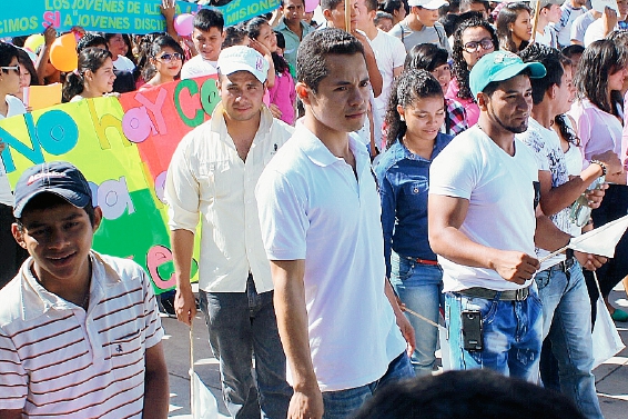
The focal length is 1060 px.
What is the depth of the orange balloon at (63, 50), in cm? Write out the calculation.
Endpoints: (65, 33), (65, 72)
Actual size ≈ 28.0 cm
Apparent size = 72 - 33 = 39 px
Distance = focal length × actual size / apparent size = 1060 × 28.0 / 39 = 761.0 cm
